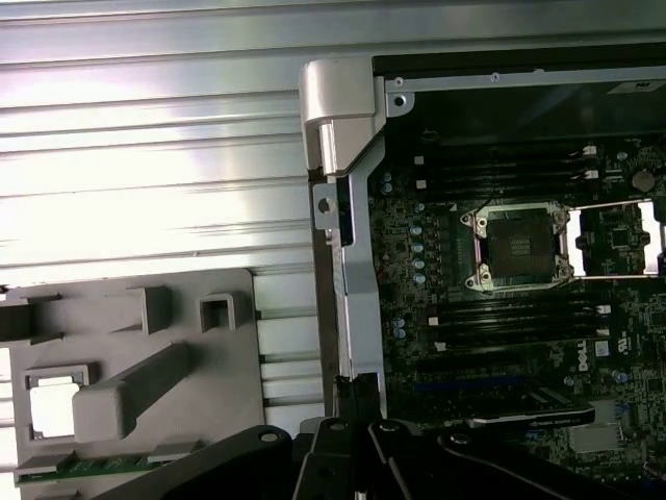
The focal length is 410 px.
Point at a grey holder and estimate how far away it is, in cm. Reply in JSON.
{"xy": [157, 311], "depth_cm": 34.6}
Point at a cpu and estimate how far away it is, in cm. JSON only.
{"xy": [52, 407], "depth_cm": 34.7}
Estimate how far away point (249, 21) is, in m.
0.372
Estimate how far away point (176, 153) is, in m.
0.371
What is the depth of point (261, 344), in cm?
37.1
